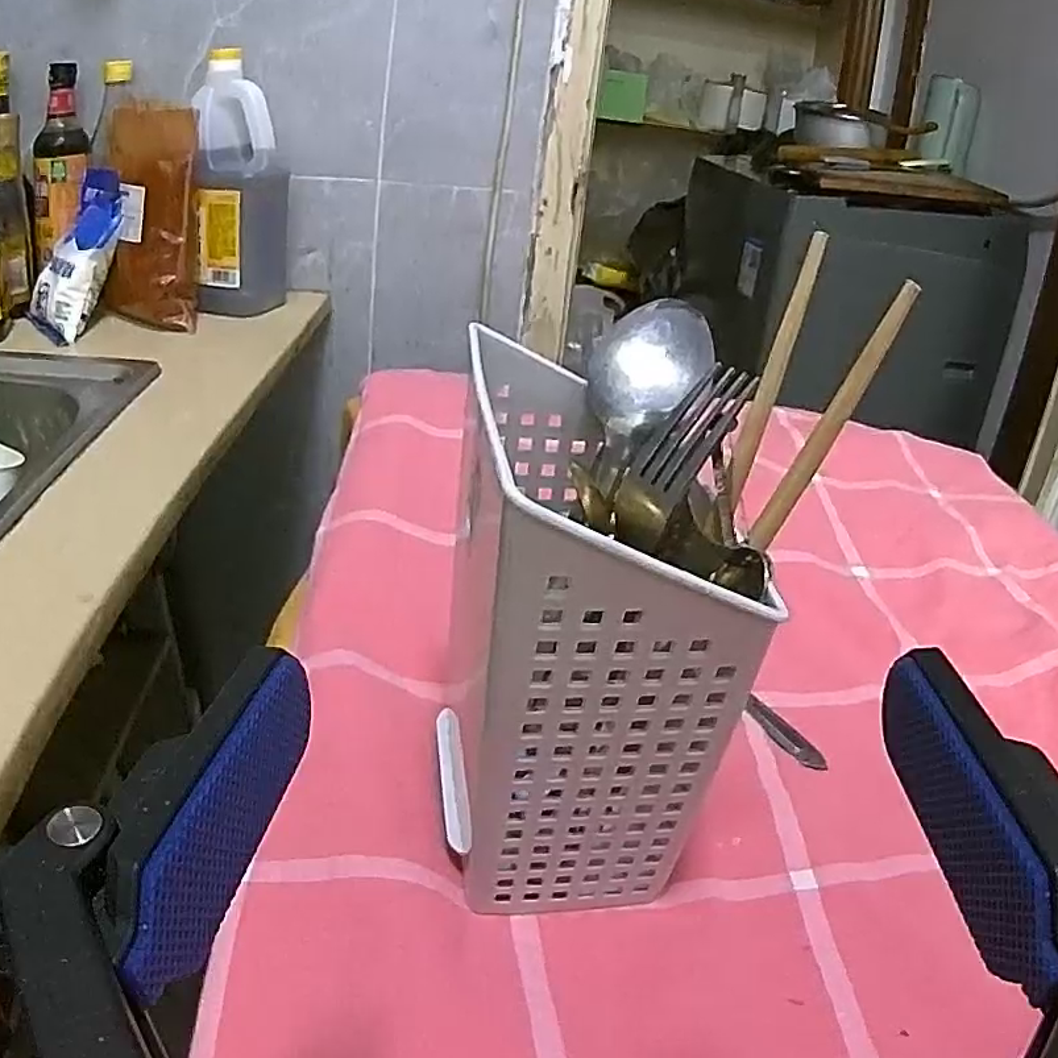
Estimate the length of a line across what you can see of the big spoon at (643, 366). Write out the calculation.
Real span: about 5.2 cm
Endpoints: (594, 418), (698, 311)
Span in pixels = sqrt((698 - 594)^2 + (418 - 311)^2) = 149 px
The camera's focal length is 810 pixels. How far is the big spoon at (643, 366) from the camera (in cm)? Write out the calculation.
Depth = focal length * real span / span in pixels = 810 * 5.2 / 149 = 28.3 cm
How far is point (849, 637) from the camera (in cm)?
40.1
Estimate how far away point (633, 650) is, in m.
0.189
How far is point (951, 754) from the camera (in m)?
0.085
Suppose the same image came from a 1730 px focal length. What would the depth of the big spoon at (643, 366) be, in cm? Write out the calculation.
Depth = focal length * real span / span in pixels = 1730 * 5.2 / 149 = 60.4 cm
